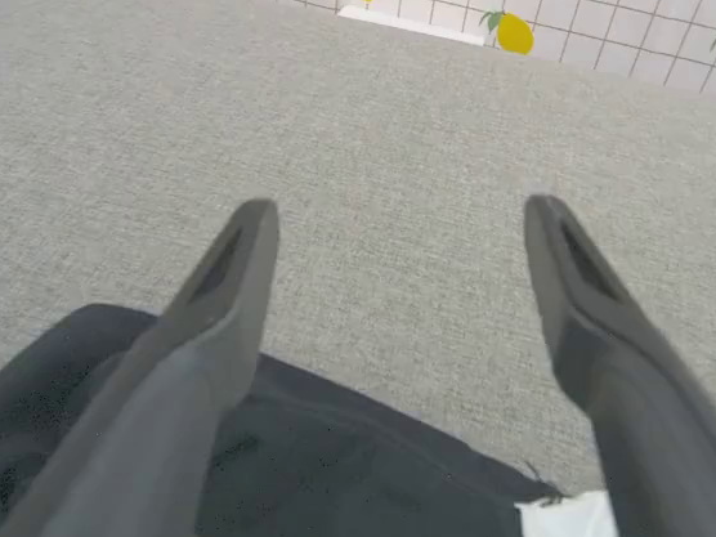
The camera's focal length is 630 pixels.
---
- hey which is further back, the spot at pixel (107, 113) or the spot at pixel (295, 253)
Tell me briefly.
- The spot at pixel (107, 113) is the more distant one.
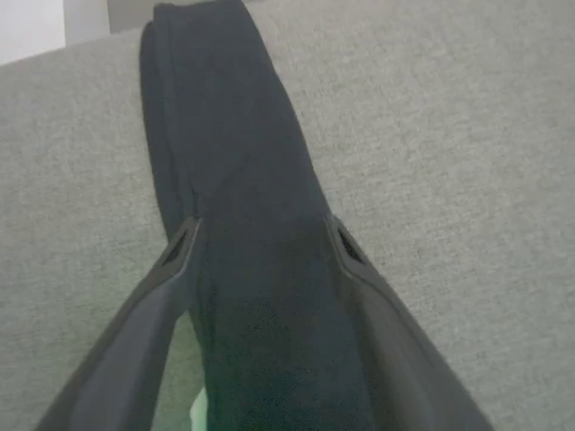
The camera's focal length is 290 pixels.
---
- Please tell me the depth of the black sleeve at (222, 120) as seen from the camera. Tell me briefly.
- About 5.7 in.
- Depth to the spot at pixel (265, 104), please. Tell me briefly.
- 5.8 in or so.
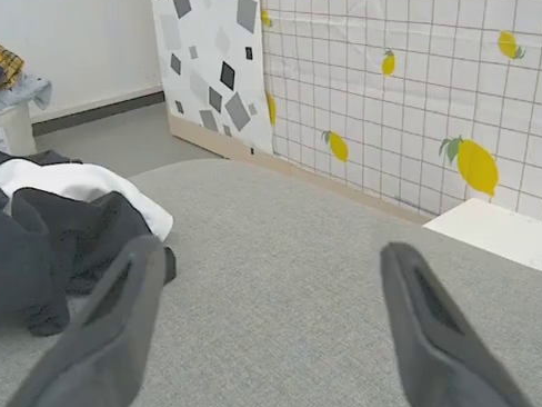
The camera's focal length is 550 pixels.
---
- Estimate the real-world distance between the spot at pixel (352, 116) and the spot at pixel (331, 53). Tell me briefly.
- approx 5.2 in
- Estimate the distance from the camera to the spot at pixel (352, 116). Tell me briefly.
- Looks like 44.3 in.
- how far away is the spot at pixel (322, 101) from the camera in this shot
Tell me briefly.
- 46.5 in from the camera.
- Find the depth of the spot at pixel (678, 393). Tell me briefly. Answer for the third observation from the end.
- It's roughly 2.9 in from the lens.
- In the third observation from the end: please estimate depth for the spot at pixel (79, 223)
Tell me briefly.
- I'd estimate 9.7 in.
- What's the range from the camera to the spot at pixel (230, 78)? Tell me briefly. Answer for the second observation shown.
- Close to 5.9 in.
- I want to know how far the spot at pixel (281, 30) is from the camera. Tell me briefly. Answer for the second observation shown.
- Looks like 5.7 in.
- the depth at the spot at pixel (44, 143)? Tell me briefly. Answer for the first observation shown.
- It's roughly 11.0 in from the lens.
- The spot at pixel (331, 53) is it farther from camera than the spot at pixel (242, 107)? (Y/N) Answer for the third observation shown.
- N
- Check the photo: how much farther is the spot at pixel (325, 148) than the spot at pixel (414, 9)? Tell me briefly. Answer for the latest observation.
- Roughly 11.1 in.
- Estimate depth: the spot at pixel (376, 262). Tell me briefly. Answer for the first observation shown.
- About 9.5 in from the camera.
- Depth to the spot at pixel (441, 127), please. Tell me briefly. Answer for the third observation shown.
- Somewhere near 38.3 in.
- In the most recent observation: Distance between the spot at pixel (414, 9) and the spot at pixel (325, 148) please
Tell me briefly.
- Just about 14.6 in.
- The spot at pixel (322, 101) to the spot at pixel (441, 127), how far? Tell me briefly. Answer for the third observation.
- Looks like 11.5 in.
